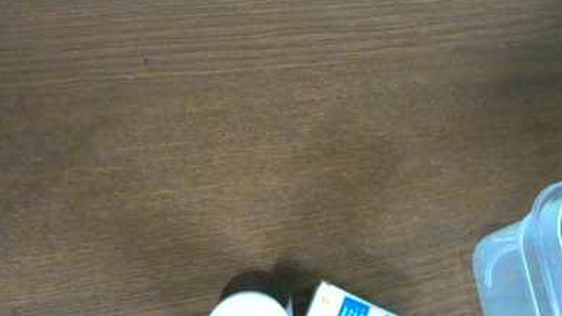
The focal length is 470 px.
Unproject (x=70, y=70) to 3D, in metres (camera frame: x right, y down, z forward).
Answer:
(-0.135, -0.056, 0.313)

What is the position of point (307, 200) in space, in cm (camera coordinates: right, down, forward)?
(1.6, 2.6, 28.5)

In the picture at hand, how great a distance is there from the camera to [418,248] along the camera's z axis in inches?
10.86

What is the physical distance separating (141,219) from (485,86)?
0.237 meters

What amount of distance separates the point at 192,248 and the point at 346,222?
9.2cm

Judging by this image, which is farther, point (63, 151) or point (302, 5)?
point (302, 5)

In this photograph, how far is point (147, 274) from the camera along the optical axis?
10.64 inches

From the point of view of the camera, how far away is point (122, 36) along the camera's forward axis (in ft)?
1.053

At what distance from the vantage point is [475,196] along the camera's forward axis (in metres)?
0.286

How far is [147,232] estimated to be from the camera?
27.8cm

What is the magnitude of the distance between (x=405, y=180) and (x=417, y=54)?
0.296 ft

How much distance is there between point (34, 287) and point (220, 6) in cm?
21.1

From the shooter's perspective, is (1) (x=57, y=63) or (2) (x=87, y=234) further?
(1) (x=57, y=63)

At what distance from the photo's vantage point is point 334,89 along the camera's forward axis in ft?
1.017

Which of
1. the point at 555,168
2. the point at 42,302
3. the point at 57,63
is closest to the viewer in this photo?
the point at 42,302

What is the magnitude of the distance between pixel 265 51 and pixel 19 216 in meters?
0.182

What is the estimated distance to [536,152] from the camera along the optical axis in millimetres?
296

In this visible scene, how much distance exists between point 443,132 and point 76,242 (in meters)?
0.234

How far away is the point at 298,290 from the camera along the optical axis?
0.268m

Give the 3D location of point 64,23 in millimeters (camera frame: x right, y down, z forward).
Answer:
(-143, -89, 324)

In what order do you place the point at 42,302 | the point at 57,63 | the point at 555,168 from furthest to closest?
the point at 57,63
the point at 555,168
the point at 42,302

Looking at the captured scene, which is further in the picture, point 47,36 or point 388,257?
point 47,36

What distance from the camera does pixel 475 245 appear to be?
27.7 cm
